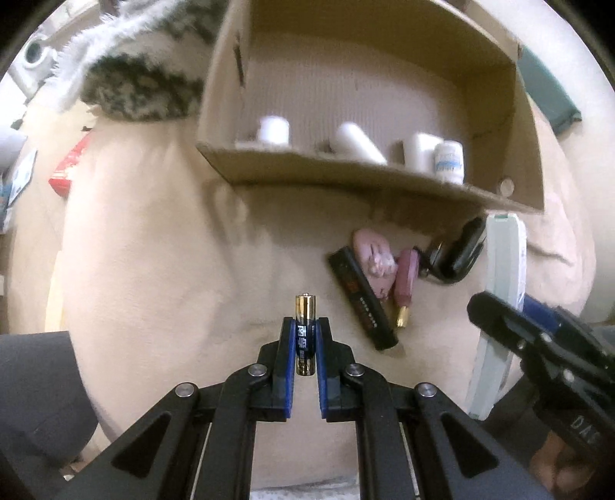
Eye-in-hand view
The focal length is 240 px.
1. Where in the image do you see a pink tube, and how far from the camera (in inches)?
(405, 277), 7 inches
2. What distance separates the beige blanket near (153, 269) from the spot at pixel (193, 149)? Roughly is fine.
~4 inches
